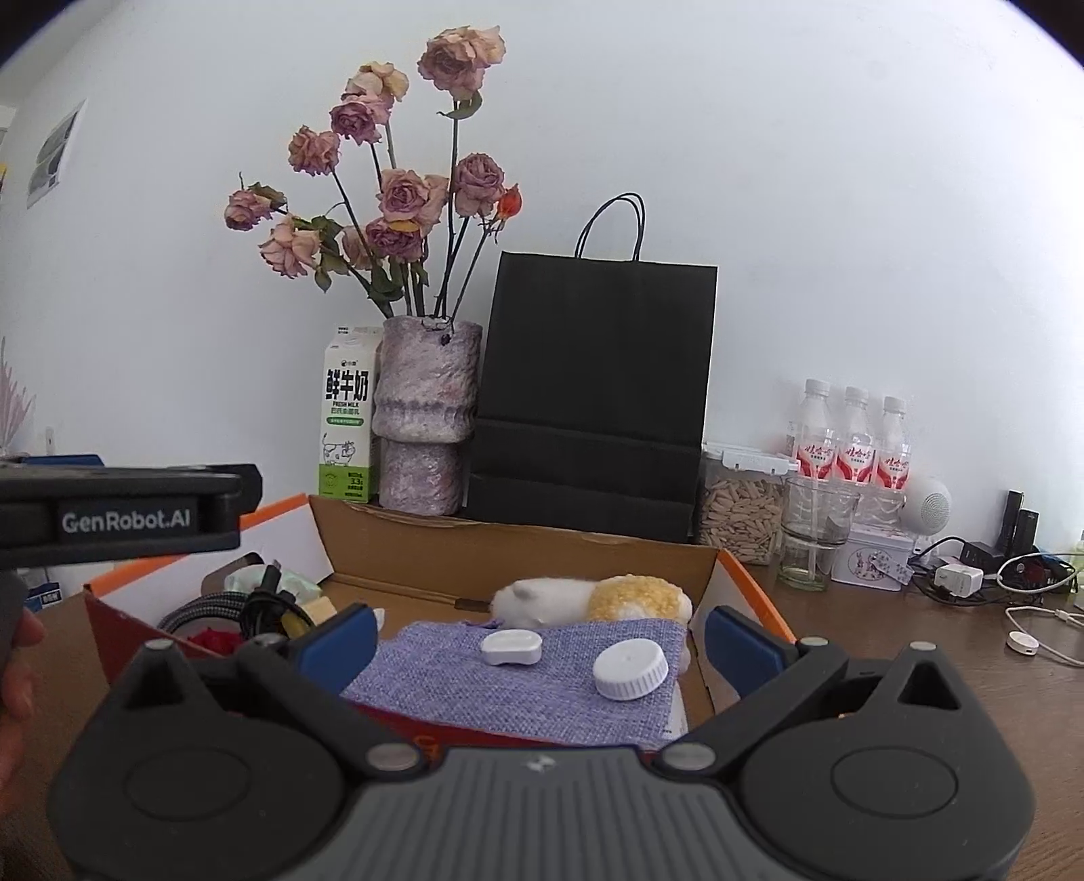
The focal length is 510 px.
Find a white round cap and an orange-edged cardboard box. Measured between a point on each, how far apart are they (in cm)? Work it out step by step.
White round cap: at (631, 669), depth: about 18.4 cm
Orange-edged cardboard box: at (515, 549), depth: about 36.6 cm
Gap in the image plane: about 6.0 cm
Depth gap = 36.6 - 18.4 = 18.2 cm
Total distance = sqrt(gap in the image plane^2 + depth gap^2) = sqrt(6.0^2 + 18.2^2) = 19.2 cm
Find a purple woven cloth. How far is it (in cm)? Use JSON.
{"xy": [515, 671], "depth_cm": 21.3}
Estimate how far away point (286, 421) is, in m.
0.744
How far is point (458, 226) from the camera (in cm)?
54.0
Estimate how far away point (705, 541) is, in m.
0.553
